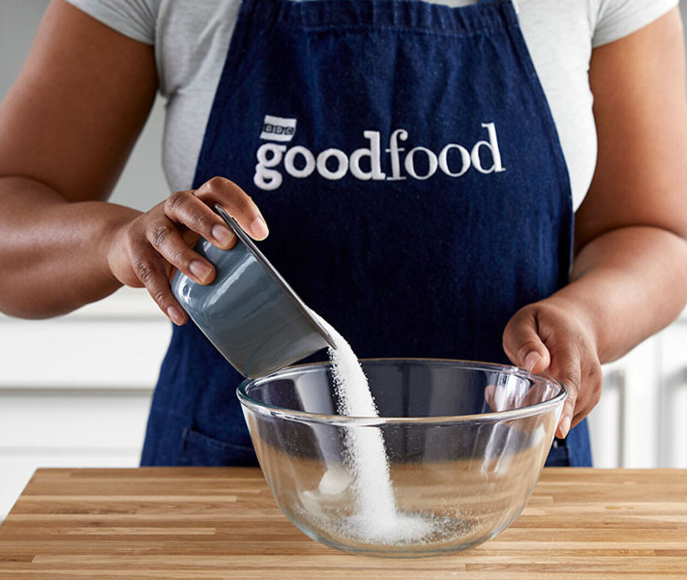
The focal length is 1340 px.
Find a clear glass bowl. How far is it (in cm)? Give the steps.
Pixel: (425, 444)
Endpoints: (257, 455), (548, 447)
Apparent size = sqrt((548 - 257)^2 + (455 - 447)^2) = 291 px
Real size ≈ 19.0 cm
Depth = focal length * real size / apparent size = 1340 * 19.0 / 291 = 87.5 cm
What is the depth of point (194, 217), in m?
0.86
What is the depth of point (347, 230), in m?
1.17
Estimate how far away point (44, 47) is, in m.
1.17
